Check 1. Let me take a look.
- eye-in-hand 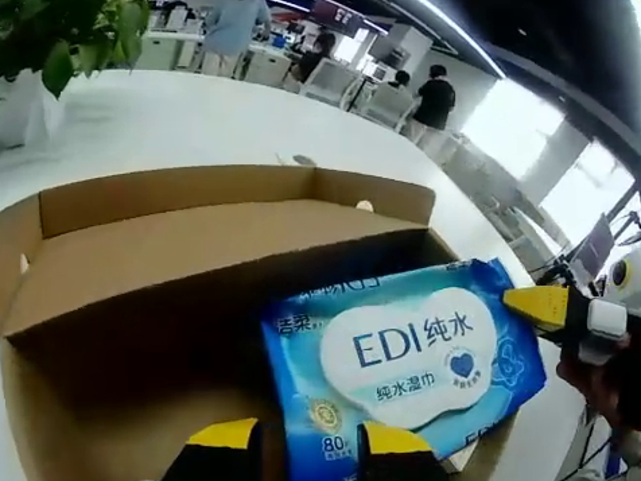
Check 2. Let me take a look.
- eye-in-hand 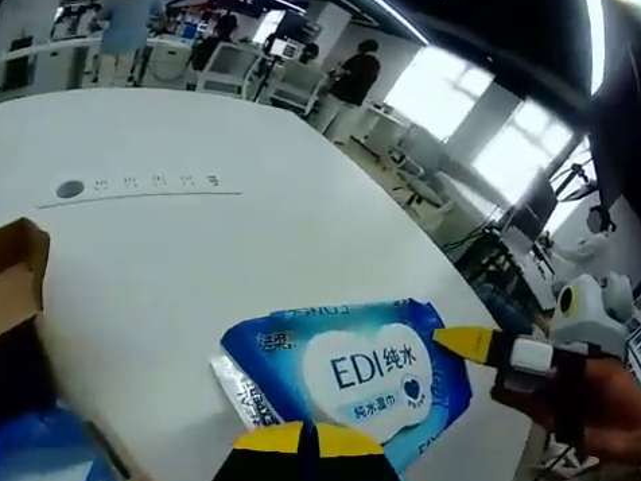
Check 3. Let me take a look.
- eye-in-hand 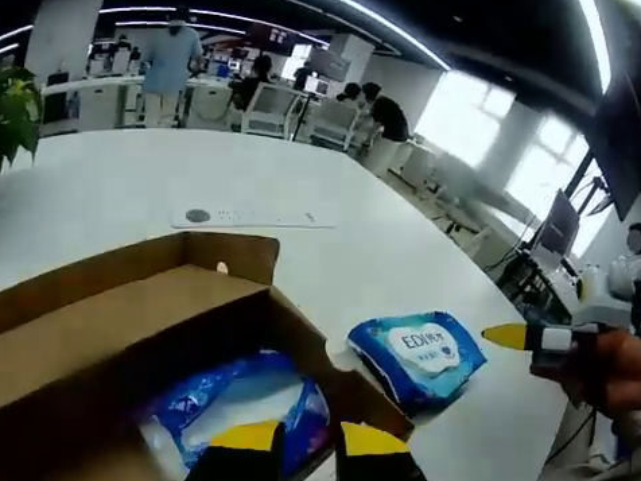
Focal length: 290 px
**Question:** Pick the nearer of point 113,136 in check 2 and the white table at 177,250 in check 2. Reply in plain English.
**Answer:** Weighing point 113,136 in check 2 against the white table at 177,250 in check 2 for camera distance, the nearer is the white table at 177,250 in check 2.

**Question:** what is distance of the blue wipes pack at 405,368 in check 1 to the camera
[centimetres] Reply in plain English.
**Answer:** The blue wipes pack at 405,368 in check 1 lies at roughly 12.6 cm from the camera.

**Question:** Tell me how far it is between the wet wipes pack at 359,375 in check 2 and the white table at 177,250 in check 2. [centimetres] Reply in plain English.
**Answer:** The segment joining the wet wipes pack at 359,375 in check 2 and the white table at 177,250 in check 2 has a length of 22.6 cm.

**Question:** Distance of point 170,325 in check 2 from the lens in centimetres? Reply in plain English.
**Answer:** Seen from the camera, point 170,325 in check 2 lies at a depth of 20.7 cm.

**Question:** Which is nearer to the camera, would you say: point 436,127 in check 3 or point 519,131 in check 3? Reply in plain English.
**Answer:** Comparing point 436,127 in check 3 and point 519,131 in check 3, the smaller distance from the camera belongs to point 519,131 in check 3.

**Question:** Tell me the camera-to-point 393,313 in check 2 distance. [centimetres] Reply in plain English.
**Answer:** The distance from the camera to point 393,313 in check 2 is 19.0 cm.

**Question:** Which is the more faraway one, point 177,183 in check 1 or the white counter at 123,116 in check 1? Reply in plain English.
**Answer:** Comparing point 177,183 in check 1 with the white counter at 123,116 in check 1, the object at greater depth is the white counter at 123,116 in check 1.

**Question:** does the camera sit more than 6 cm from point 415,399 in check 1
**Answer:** yes

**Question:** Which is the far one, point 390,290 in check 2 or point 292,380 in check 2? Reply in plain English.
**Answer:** Depth comparison of point 390,290 in check 2 and point 292,380 in check 2: the farther is point 390,290 in check 2.

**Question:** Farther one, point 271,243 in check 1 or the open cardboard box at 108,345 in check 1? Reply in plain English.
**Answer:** From the camera's viewpoint, the farther of point 271,243 in check 1 and the open cardboard box at 108,345 in check 1 is point 271,243 in check 1.

